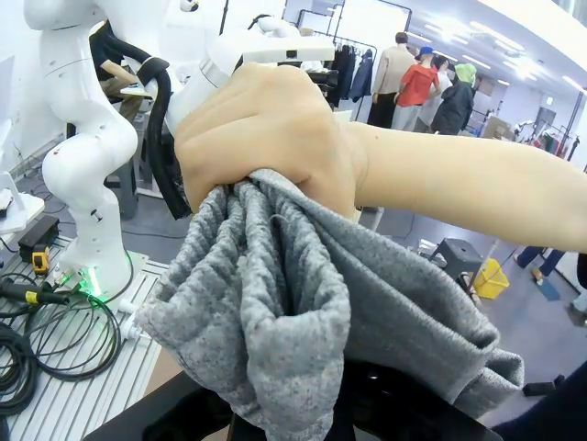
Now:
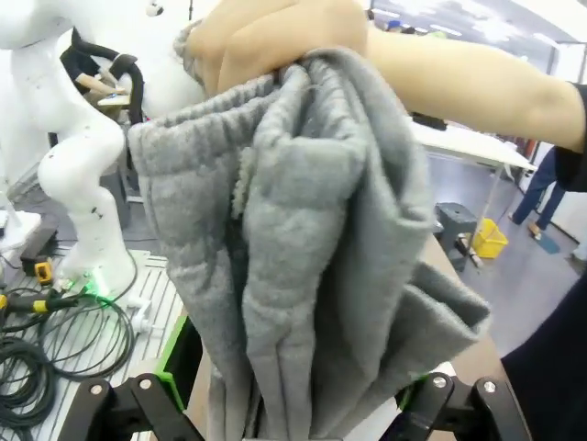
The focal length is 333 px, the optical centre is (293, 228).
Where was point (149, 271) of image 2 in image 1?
[144, 276]
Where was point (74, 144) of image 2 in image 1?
[84, 144]
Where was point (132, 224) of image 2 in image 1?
[137, 216]
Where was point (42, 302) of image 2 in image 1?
[34, 294]
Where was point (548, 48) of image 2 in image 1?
[575, 92]
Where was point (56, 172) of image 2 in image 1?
[59, 170]
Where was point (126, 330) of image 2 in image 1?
[113, 334]
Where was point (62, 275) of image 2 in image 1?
[58, 267]
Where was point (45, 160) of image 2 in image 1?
[50, 155]
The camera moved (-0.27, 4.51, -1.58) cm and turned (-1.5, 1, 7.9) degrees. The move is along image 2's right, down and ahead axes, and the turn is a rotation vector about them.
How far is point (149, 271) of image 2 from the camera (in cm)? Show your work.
In image 1: (144, 276)
Lens distortion: too large to triangulate
Depth by eye ≈ 80.9 cm
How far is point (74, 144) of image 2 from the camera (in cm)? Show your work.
In image 1: (84, 144)
Lens distortion: too large to triangulate
Depth by eye ≈ 51.8 cm
